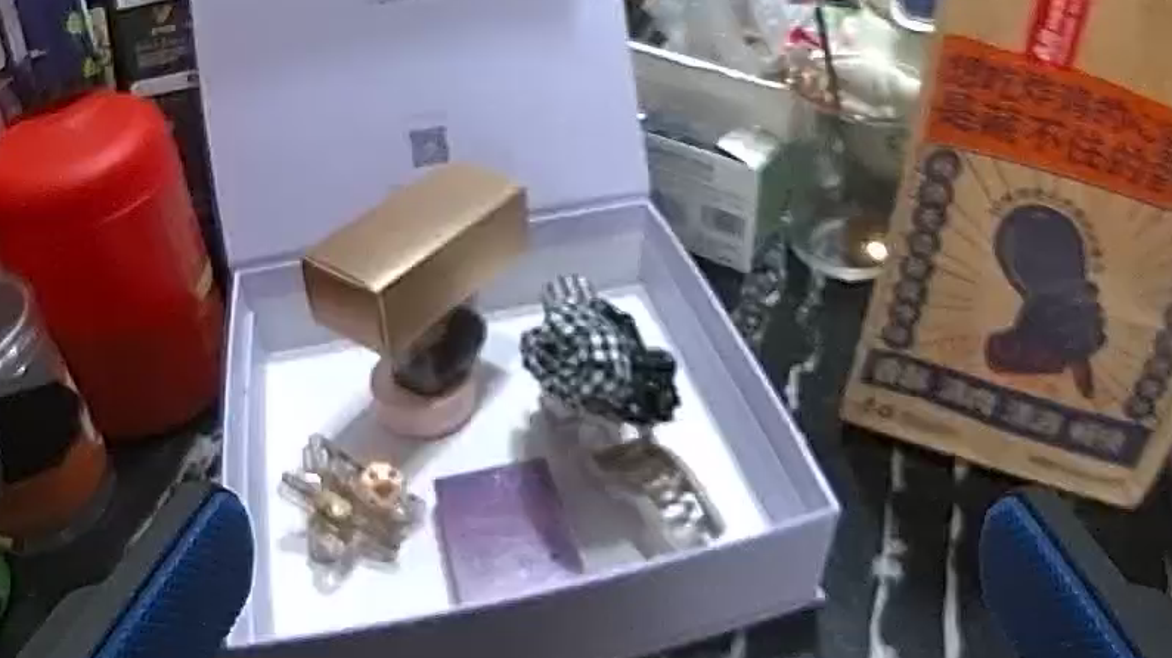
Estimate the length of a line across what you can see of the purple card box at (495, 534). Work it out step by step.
Actual size ≈ 5.0 cm
Edge pixels: (441, 547), (562, 520)
Apparent size = sqrt((562 - 441)^2 + (547 - 520)^2) = 124 px
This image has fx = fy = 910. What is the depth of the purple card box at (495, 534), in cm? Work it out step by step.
Depth = focal length * actual size / apparent size = 910 * 5.0 / 124 = 36.7 cm
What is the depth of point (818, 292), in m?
0.509
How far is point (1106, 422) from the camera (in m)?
0.350
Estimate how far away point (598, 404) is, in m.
0.332
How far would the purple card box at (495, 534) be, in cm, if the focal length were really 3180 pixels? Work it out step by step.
Depth = focal length * actual size / apparent size = 3180 * 5.0 / 124 = 128.2 cm
